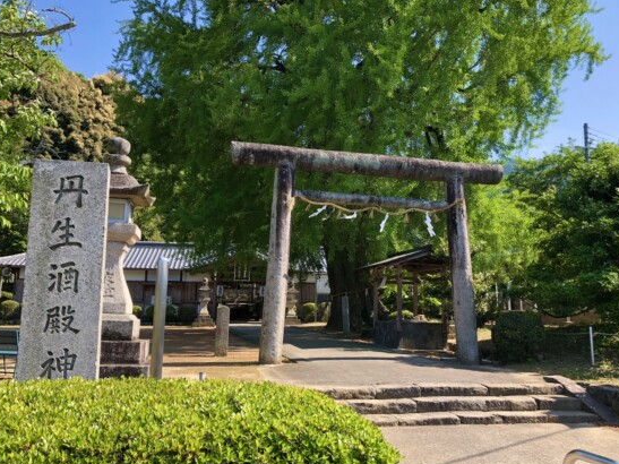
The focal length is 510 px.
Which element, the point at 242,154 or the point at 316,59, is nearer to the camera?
the point at 242,154

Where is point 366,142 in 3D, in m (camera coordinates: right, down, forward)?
(1.33, -2.11, 11.94)

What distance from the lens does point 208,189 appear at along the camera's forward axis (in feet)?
51.4

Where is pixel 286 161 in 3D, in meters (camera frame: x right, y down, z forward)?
(-0.44, -1.36, 9.83)

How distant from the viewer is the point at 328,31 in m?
12.2

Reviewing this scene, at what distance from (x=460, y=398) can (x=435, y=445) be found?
5.35ft

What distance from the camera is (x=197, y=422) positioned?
115 inches

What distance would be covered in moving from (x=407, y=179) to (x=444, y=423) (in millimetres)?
5418

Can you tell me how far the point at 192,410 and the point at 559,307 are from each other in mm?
9396

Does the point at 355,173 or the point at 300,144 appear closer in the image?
the point at 355,173

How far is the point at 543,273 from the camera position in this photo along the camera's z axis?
36.8ft

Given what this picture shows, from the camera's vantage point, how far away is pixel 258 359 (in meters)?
9.78

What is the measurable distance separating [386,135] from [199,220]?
558 centimetres

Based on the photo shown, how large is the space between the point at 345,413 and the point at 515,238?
13.2 meters

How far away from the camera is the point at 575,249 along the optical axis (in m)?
10.8

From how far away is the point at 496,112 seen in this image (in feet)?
43.7

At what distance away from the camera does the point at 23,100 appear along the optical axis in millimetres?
26114

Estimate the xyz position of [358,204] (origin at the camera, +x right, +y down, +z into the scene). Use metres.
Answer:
(0.99, -0.56, 10.38)

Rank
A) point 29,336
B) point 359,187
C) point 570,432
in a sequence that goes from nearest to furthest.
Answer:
point 29,336, point 570,432, point 359,187

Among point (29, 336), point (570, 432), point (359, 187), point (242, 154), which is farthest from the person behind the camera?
point (359, 187)

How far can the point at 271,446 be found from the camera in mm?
2846

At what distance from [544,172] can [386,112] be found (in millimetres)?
20532
